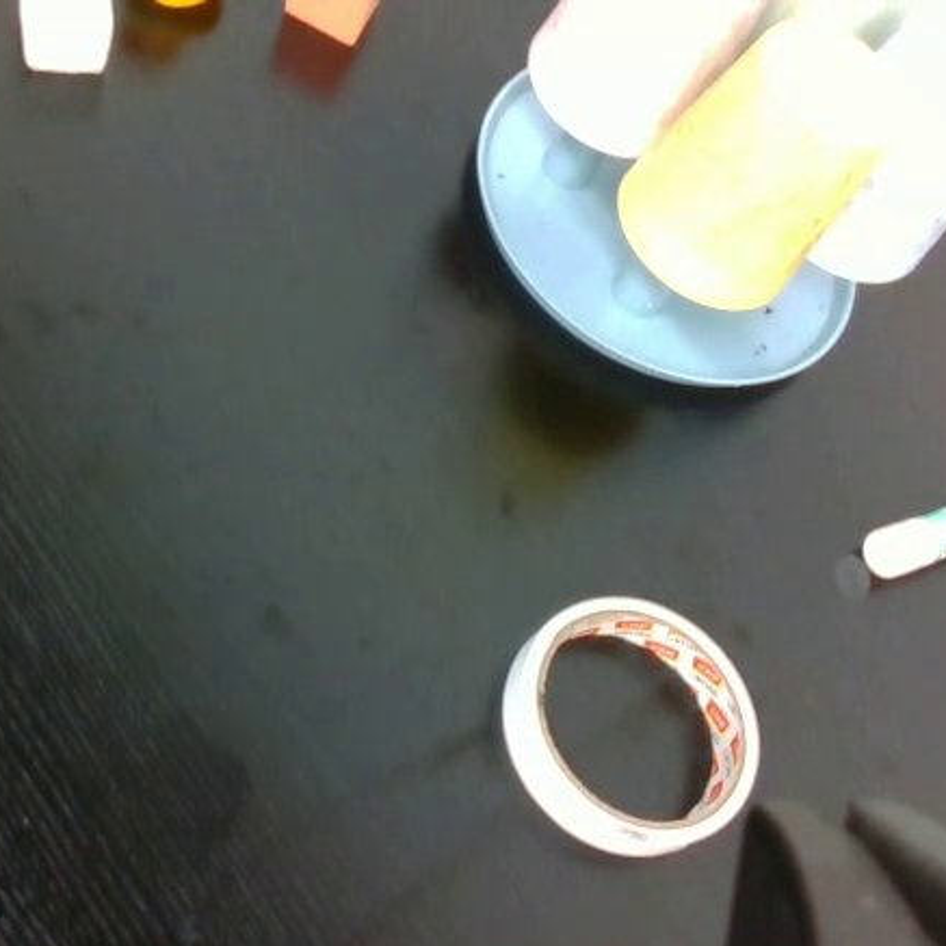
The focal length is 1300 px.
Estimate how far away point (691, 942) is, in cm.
45.2
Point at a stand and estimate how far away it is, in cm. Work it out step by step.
Position in the image: (576, 284)
Endpoints: (474, 163), (797, 373)
Apparent span = √((797 − 474)² + (373 − 163)²) = 385 px
Actual span ≈ 16.5 cm
Depth = focal length × actual span ÷ apparent span = 1300 × 16.5 ÷ 385 = 55.7 cm
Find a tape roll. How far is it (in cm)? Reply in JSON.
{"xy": [631, 726], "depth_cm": 48.0}
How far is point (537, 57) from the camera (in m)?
0.506
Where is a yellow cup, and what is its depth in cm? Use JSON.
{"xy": [747, 163], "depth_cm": 46.1}
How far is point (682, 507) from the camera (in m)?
0.530
